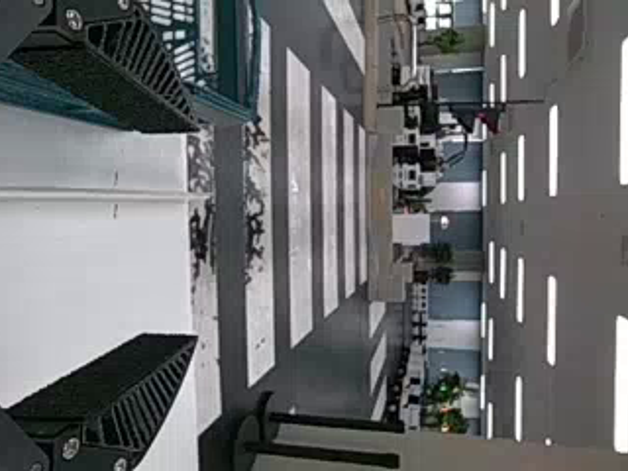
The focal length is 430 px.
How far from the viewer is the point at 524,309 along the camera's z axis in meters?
7.584

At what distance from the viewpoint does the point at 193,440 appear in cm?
62.4

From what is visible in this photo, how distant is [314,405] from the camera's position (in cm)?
383.8

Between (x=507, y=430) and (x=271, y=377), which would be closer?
(x=271, y=377)

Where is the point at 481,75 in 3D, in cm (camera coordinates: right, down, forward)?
(548.8, -523.2, 1343.4)

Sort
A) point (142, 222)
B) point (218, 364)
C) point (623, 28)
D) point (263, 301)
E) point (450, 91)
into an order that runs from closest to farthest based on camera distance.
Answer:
point (142, 222), point (218, 364), point (263, 301), point (623, 28), point (450, 91)

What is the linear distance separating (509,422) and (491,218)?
5709 mm

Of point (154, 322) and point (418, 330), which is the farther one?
point (418, 330)

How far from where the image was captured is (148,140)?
21.71 inches

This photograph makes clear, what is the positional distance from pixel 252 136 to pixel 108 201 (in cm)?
217.6

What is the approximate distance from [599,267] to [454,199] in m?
9.993

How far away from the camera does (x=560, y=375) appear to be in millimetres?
5384

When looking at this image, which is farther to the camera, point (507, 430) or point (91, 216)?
point (507, 430)

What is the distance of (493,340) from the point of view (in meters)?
11.263

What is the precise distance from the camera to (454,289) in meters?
13.891

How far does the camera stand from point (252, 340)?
2579 millimetres

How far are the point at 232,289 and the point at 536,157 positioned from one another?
20.266 ft

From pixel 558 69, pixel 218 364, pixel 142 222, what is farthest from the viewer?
pixel 558 69

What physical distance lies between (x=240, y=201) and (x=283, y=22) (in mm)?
1492

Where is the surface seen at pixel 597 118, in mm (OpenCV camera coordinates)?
(2936, -1212, 4158)

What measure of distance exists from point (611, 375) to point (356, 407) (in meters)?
3.118

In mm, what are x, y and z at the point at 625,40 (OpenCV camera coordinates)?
(2696, -1698, 3452)

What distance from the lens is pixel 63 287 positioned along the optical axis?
419 millimetres
